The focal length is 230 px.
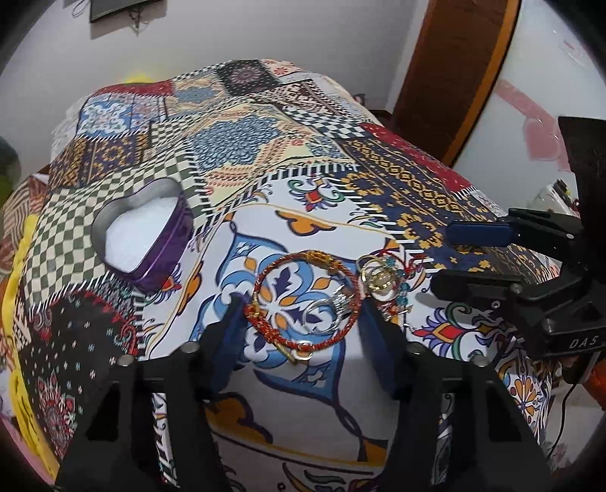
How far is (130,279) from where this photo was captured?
5.23 inches

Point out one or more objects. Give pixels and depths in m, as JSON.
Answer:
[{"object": "patchwork spread", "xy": [242, 151], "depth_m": 0.255}]

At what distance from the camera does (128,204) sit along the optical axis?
178mm

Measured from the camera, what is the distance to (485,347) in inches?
3.38

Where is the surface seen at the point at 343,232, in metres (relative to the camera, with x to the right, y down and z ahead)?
(0.028, -0.008, 0.162)

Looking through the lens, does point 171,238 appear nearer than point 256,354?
No

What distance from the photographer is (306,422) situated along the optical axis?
78mm

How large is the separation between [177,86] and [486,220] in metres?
0.78

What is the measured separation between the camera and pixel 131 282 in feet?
0.44

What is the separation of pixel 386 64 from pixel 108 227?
2.18 m

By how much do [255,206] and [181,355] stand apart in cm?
12.6

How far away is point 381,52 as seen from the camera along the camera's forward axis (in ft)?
4.36

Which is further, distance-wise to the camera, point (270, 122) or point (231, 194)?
point (270, 122)

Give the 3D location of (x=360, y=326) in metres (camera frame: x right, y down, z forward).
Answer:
(0.029, 0.043, 0.114)

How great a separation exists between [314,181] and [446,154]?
1.23m

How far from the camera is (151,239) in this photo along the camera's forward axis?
0.15 m

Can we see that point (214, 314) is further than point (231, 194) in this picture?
No

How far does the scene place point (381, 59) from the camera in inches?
54.75
